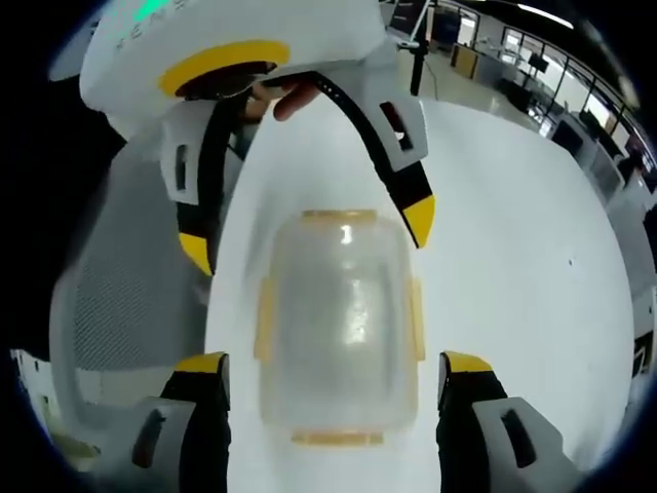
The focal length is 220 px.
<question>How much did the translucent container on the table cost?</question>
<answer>Can't tell from the photo</answer>
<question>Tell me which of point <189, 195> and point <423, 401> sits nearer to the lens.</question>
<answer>Point <189, 195></answer>
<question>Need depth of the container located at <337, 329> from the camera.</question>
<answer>210 millimetres</answer>
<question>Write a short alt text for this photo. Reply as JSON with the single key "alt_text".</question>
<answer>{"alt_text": "Fisheye view of a translucent container on a white table, with yellow-tipped gripper fingers around it and an office in the background"}</answer>
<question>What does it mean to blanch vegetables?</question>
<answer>Boil briefly, then cool in ice water</answer>
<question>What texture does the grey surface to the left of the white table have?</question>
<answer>A fine mesh</answer>
